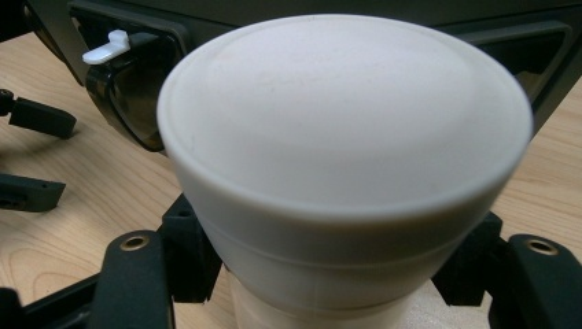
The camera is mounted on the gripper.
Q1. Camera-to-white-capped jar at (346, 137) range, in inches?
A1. 2 inches

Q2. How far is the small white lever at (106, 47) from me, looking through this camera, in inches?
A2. 5 inches

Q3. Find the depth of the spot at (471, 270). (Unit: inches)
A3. 3 inches

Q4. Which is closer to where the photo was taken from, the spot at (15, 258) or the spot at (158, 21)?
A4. the spot at (158, 21)

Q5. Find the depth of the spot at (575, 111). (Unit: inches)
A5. 9 inches

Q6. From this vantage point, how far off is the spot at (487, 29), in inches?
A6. 4 inches

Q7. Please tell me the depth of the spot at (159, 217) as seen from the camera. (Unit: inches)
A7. 7 inches

